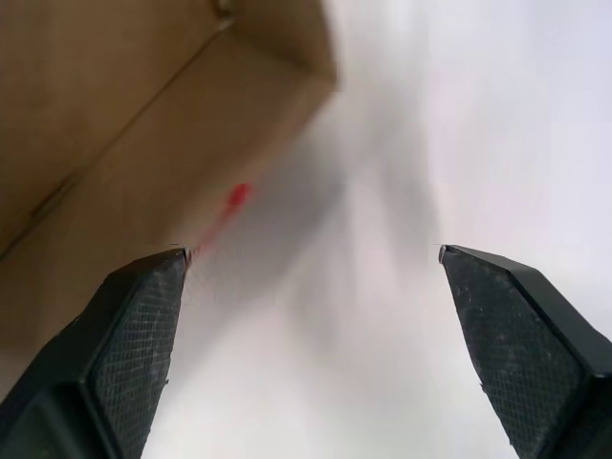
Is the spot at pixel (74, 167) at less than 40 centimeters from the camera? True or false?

True.

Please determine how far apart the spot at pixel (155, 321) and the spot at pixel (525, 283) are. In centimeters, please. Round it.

Around 7 centimeters, point to point.

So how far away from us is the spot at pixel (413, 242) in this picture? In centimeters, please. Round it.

About 14 centimeters.

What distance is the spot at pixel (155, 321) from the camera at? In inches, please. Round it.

The spot at pixel (155, 321) sits about 3 inches away.

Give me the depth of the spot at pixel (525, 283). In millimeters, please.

It's roughly 72 millimeters from the lens.

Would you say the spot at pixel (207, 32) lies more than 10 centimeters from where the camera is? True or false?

True.

